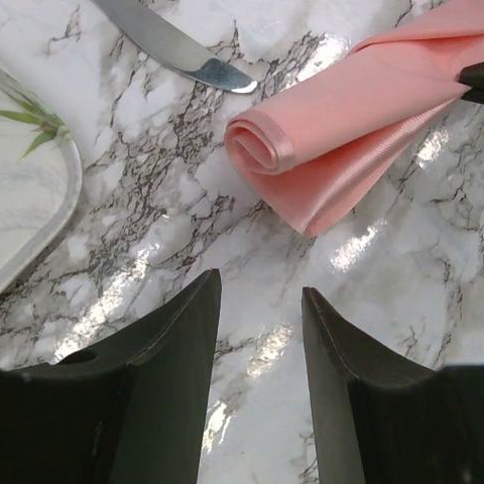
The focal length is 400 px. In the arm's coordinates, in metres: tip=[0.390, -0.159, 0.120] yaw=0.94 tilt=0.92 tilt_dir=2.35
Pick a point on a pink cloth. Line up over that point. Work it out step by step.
Pink cloth: at (316, 145)
Going straight down, the gripper lands at: (230, 282)
Offset right in the picture ≈ 0.030 m
Offset up in the picture ≈ 0.064 m
Picture right, in the arm's axes = (cos(yaw), sin(yaw)) = (cos(0.94), sin(0.94)) = (0.590, 0.808)
Picture up, in the arm's axes = (-sin(yaw), cos(yaw)) = (-0.808, 0.590)
Move = offset right × picture right + offset up × picture up = 0.030 × (0.590, 0.808) + 0.064 × (-0.808, 0.590) = (-0.034, 0.062) m
Target = tip + move = (0.390, -0.159) + (-0.034, 0.062) = (0.356, -0.097) m
Distance to move = √((-0.034)² + 0.062²) = 0.071 m
Lined up before moving (within 0.02 m)? 0.071 ≥ 0.02, so no
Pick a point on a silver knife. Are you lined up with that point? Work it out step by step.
Silver knife: at (176, 50)
Going straight down, the gripper lands at: (230, 282)
Offset right in the picture ≈ -0.033 m
Offset up in the picture ≈ 0.140 m
Picture right, in the arm's axes = (cos(yaw), sin(yaw)) = (cos(0.94), sin(0.94)) = (0.590, 0.808)
Picture up, in the arm's axes = (-sin(yaw), cos(yaw)) = (-0.808, 0.590)
Move = offset right × picture right + offset up × picture up = -0.033 × (0.590, 0.808) + 0.140 × (-0.808, 0.590) = (-0.133, 0.056) m
Target = tip + move = (0.390, -0.159) + (-0.133, 0.056) = (0.257, -0.103) m
Distance to move = √((-0.133)² + 0.056²) = 0.144 m
Lined up (within 0.02 m)? 0.144 ≥ 0.02, so no
